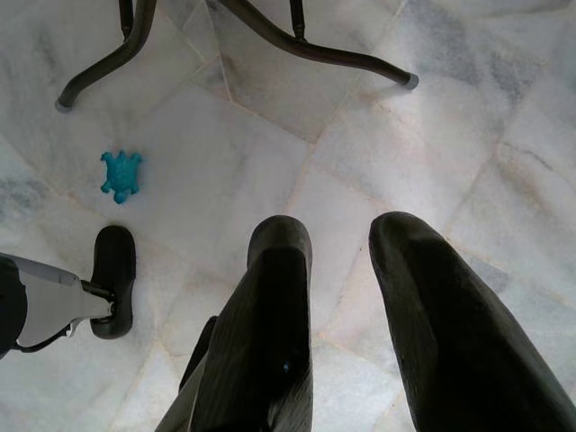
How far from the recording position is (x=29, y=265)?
15.33 inches

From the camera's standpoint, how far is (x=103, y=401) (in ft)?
2.132

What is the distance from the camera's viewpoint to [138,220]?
650mm

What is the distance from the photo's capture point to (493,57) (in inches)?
25.48

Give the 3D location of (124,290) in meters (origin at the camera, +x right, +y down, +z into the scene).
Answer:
(-0.281, 0.130, 0.622)

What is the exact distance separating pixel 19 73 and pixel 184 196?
387 millimetres

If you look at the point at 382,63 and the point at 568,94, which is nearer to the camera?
the point at 382,63

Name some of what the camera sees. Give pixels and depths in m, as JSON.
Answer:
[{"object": "grey marble floor", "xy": [379, 135], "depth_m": 0.647}]

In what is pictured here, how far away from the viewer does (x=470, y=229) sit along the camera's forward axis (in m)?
0.644

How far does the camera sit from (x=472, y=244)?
64.3cm

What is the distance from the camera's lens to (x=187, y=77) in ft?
2.145

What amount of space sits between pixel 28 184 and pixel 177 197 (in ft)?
0.913

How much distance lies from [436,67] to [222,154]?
0.416 meters

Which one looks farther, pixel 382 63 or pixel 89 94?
pixel 89 94

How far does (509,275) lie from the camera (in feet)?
2.107

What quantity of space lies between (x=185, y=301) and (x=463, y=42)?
26.86 inches

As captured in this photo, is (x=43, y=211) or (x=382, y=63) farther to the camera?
(x=43, y=211)

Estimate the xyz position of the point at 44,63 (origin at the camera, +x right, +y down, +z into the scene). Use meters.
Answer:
(-0.449, -0.278, 0.664)
